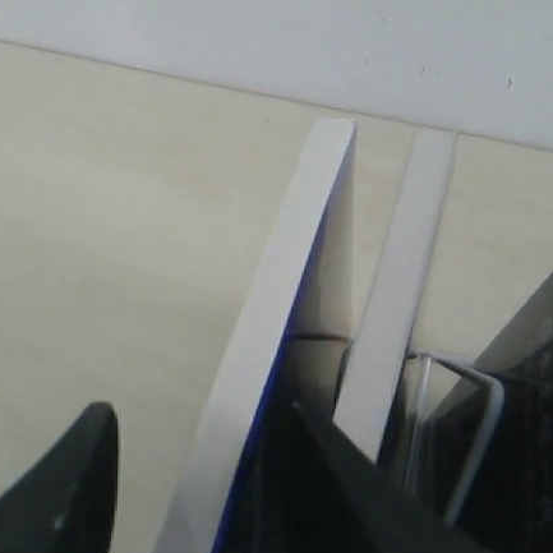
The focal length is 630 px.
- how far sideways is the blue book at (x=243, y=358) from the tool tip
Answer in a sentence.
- The sideways correction needed to align the end effector with the blue book at (x=243, y=358) is 1.0 cm to the right.
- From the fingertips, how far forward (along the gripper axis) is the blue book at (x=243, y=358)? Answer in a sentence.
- Counting only the direction the gripper points, the blue book at (x=243, y=358) is ahead of the jaw tips by 2.7 cm.
